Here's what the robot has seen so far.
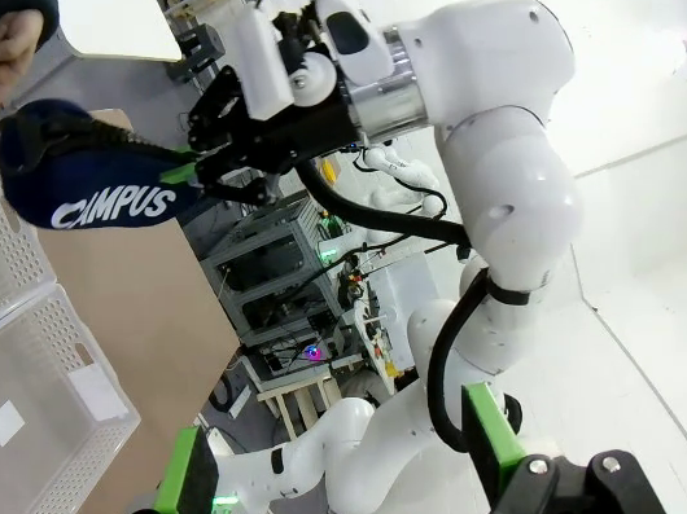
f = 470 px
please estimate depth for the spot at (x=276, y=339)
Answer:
about 2.73 metres
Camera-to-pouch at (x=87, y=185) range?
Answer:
about 0.31 metres
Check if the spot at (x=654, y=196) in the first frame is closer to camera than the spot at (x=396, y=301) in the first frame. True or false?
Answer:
false
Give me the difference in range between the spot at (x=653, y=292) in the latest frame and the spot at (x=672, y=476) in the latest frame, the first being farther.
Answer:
about 1.81 metres
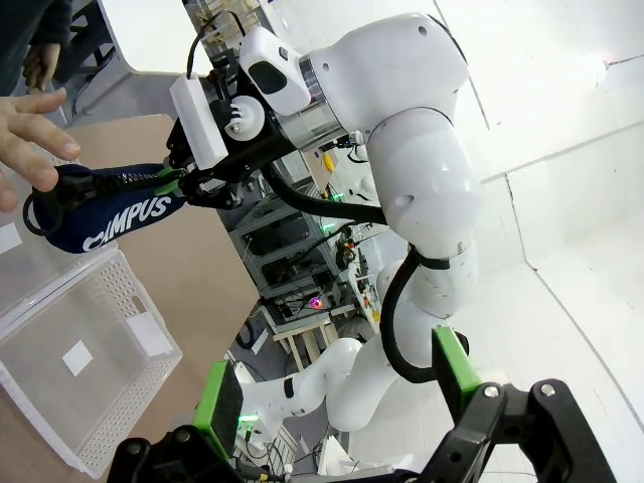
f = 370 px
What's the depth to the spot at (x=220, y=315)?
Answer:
about 0.85 metres
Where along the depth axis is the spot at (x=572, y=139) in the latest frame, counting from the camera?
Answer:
about 3.62 metres
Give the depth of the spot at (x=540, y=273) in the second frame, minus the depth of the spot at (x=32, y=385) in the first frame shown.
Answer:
3.47 metres
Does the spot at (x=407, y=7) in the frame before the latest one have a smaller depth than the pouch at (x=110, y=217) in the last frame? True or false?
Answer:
false
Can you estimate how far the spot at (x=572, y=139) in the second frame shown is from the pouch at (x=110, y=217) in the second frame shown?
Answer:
about 4.81 metres
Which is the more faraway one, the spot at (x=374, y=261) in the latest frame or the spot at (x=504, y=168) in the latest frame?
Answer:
the spot at (x=504, y=168) in the latest frame
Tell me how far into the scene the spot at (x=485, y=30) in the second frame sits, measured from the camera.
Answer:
about 3.33 metres
